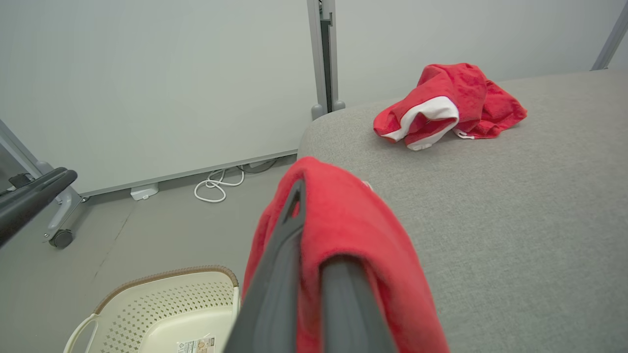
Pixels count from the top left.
<question>Is the spot at column 573, row 218 nearer to the point the photo was taken from than the spot at column 207, row 214? True or false?</question>
<answer>true</answer>
<question>Quick one: depth of the wheeled stand leg at pixel column 59, row 230?</question>
<answer>roughly 76.3 cm</answer>
<question>please estimate depth for the spot at column 208, row 257</question>
<answer>roughly 68.1 cm</answer>
<question>For this image, determine the depth of the spot at column 430, row 54.</question>
<answer>roughly 74.1 cm</answer>
<question>How far does the wheeled stand leg at pixel column 59, row 230 sit from the spot at column 208, row 257?</question>
<answer>roughly 55.7 cm</answer>
<question>Now find how far the spot at column 251, row 159 is from the spot at column 573, row 218.</question>
<answer>roughly 83.1 cm</answer>
<question>Tell me the distance from the camera to the spot at column 251, row 159.</question>
<answer>roughly 89.4 cm</answer>
<question>Is the spot at column 197, row 295 nearer to the point the photo was taken from than the spot at column 95, row 97? True or false?</question>
<answer>true</answer>
